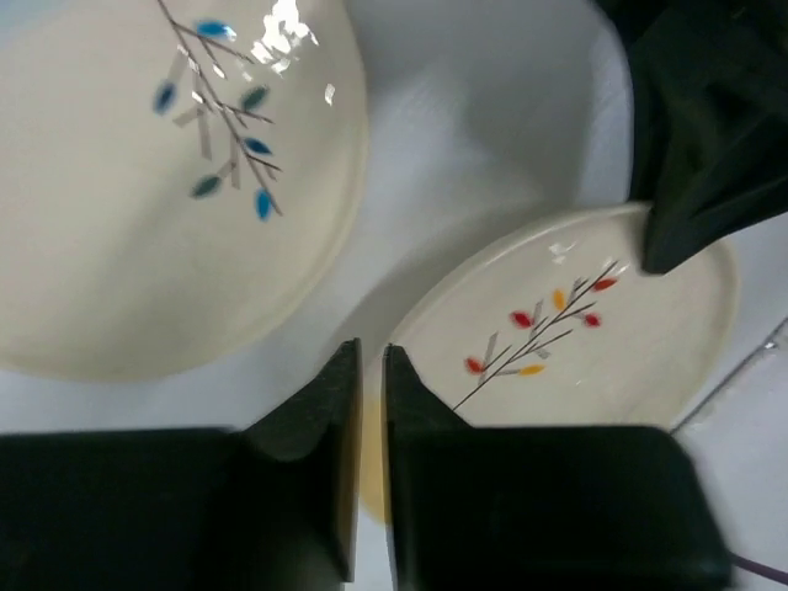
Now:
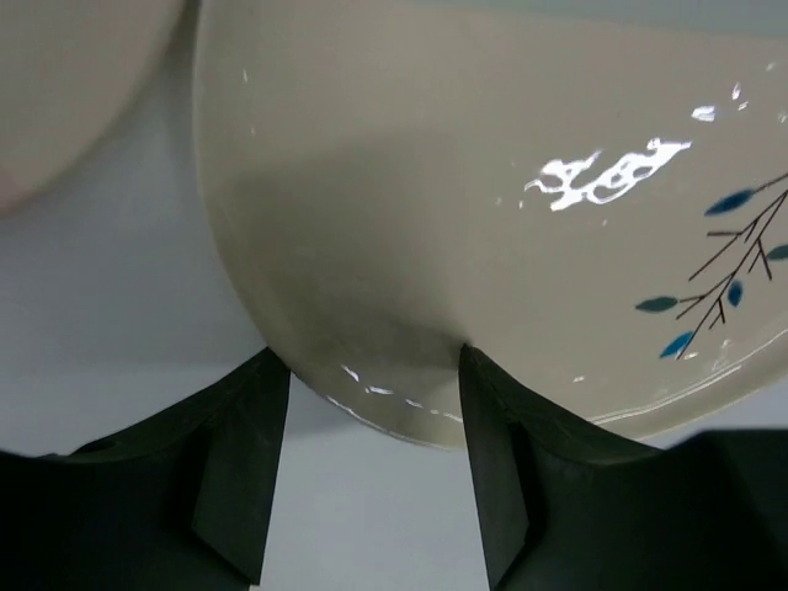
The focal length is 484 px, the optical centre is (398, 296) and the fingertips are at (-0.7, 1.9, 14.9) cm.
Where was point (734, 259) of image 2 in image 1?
[221, 126]
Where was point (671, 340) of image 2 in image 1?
[254, 203]
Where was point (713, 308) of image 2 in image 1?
[254, 165]
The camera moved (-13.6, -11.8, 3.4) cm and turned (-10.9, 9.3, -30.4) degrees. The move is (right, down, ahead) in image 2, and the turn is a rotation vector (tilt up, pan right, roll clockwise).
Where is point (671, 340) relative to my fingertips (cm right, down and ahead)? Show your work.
Same point in image 1: (254, 203)
Lens distortion: small
Corrected for the turn = (254, 203) rotated by (10.9, -9.3, 30.4) degrees = (257, 6)
Disparity in x = 257 - 671 = -414 px
Pixels from centre = 257 - 398 = -141 px
Depth = (focal length * move right - pixels from centre * move ahead) / disparity = (484 * (-13.6) - (-141) * 3.4) / (-414) = (-6582.4 - (-479.4)) / (-414) = -6103 / (-414) = 14.7 cm
Right of the camera = (x - centre x) * depth / focal length = (671 - 398) * 14.7 / 484 = 8.3 cm
Down from the camera = (y - centre y) * depth / focal length = (340 - 296) * 14.7 / 484 = 1.3 cm
From the fingertips = (right, down, depth) - fingertips = (8.3, 1.3, 14.7) - (-0.7, 1.9, 14.9) = (9.0, -0.6, -0.2) cm
Between the fingers? no
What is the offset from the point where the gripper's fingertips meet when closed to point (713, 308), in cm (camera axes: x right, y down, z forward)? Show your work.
Same point in image 1: (254, 165)
Lens distortion: small
Corrected for the turn = (254, 165) rotated by (10.9, -9.3, 30.4) degrees = (277, -34)
Disparity in x = 277 - 713 = -436 px
Pixels from centre = 277 - 398 = -121 px
Depth = (focal length * move right - pixels from centre * move ahead) / disparity = (484 * (-13.6) - (-121) * 3.4) / (-436) = (-6582.4 - (-411.4)) / (-436) = -6171 / (-436) = 14.2 cm
Right of the camera ~ 9.4 cm
Down from the camera ~ 0.4 cm
From the fingertips = (right, down, depth) - fingertips = (9.4, 0.4, 14.2) - (-0.7, 1.9, 14.9) = (10.1, -1.5, -0.7) cm
Between the fingers? no
